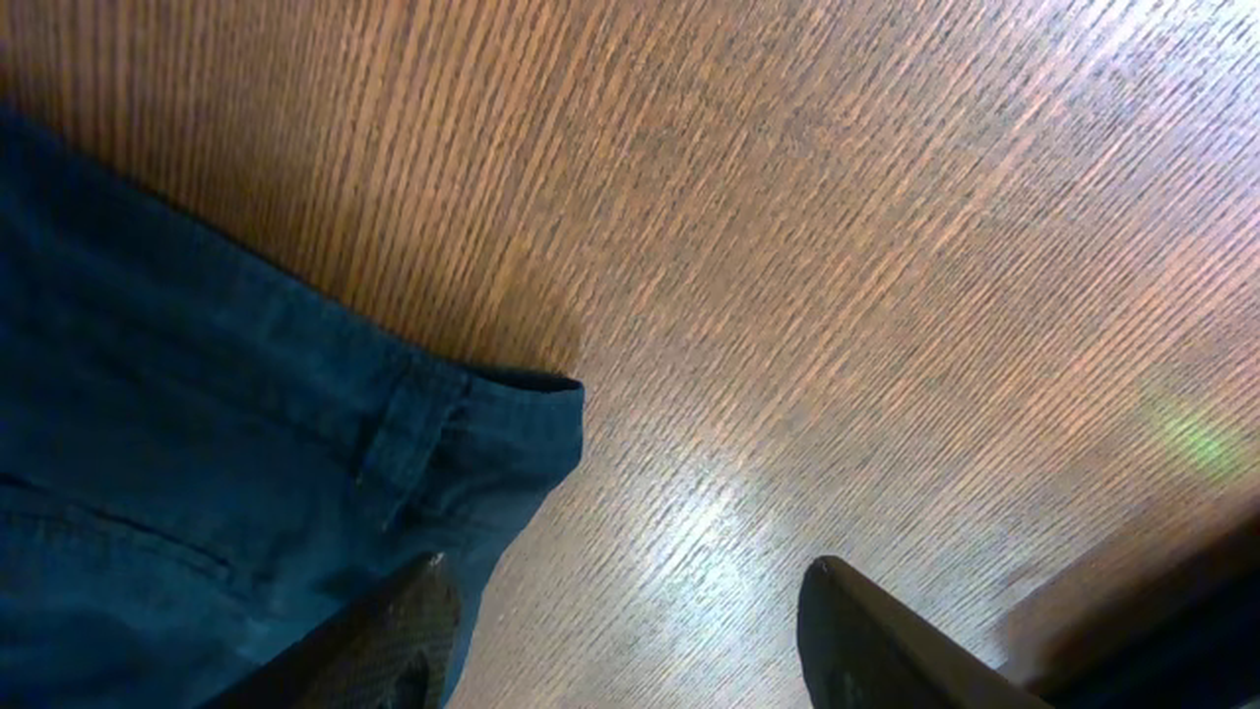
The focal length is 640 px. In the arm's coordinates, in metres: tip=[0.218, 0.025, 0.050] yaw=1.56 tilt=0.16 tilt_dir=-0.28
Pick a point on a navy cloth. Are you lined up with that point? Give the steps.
Navy cloth: pixel (251, 451)
Where the gripper would land: (636, 358)
Offset right in the picture ≈ -0.092 m
Offset up in the picture ≈ -0.022 m
Picture right, in the arm's axes = (cos(yaw), sin(yaw)) = (cos(1.56), sin(1.56)) = (0.011, 1.000)
Picture up, in the arm's axes = (-sin(yaw), cos(yaw)) = (-1.000, 0.011)
Move = offset right × picture right + offset up × picture up = -0.092 × (0.011, 1.000) + (-0.022) × (-1.000, 0.011) = (0.021, -0.092) m
Goal = tip + move = (0.218, 0.025) + (0.021, -0.092) = (0.239, -0.067) m
Distance to move = √(0.021² + (-0.092)²) = 0.094 m
Lined up (within 0.02 m)? 0.094 ≥ 0.02, so no
